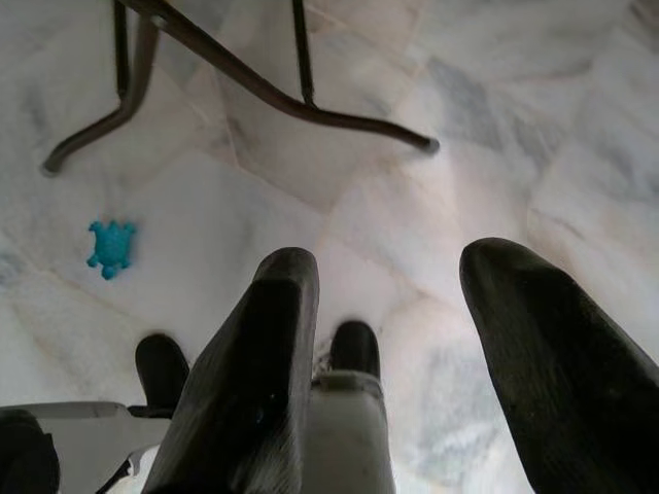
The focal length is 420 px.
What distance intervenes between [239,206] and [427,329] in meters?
0.360

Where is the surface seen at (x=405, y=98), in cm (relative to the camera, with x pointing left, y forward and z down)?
(-12.7, 70.5, -24.7)

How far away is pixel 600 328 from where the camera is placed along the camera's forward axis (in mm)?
63

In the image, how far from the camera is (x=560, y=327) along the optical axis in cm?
6.4

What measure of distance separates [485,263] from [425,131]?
650 millimetres

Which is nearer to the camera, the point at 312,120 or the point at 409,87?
the point at 312,120

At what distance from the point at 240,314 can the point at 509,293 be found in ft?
0.160

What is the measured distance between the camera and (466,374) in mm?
641

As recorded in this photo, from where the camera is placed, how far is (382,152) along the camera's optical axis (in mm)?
690

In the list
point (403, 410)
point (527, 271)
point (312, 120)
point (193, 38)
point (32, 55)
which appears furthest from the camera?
point (32, 55)

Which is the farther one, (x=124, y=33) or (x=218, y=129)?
(x=218, y=129)

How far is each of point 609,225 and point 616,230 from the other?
0.014 metres

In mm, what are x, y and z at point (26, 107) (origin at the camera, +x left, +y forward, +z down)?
(526, 712, -235)

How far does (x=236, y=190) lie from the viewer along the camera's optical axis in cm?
67.8

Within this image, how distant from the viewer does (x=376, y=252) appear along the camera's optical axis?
0.667 metres

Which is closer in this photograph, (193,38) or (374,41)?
(193,38)

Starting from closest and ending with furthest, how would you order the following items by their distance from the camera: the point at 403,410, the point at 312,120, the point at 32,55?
the point at 312,120
the point at 403,410
the point at 32,55

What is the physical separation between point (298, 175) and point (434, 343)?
0.345 metres

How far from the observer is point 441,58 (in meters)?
0.720

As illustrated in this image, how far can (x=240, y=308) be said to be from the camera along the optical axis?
0.229 ft

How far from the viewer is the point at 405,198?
68.0 centimetres

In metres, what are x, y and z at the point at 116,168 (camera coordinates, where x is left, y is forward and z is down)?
(0.353, 0.681, -0.124)

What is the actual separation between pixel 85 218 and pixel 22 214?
0.105 m
